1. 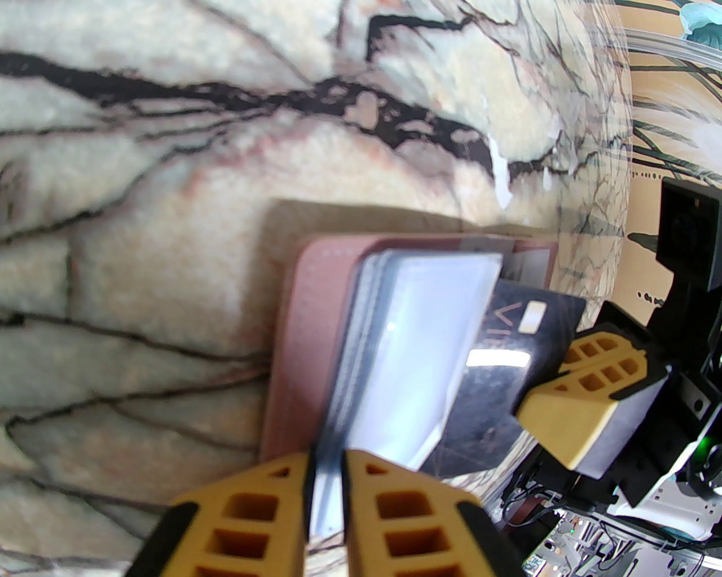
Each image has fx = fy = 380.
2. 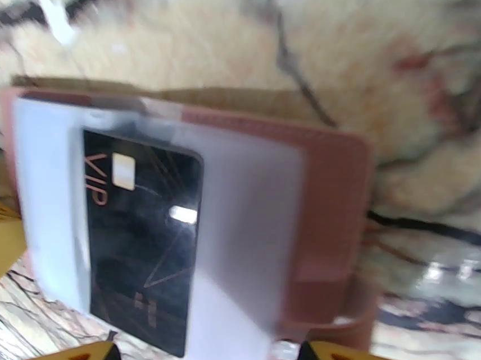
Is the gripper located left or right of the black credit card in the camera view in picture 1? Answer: left
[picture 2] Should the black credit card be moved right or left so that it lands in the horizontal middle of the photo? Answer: right
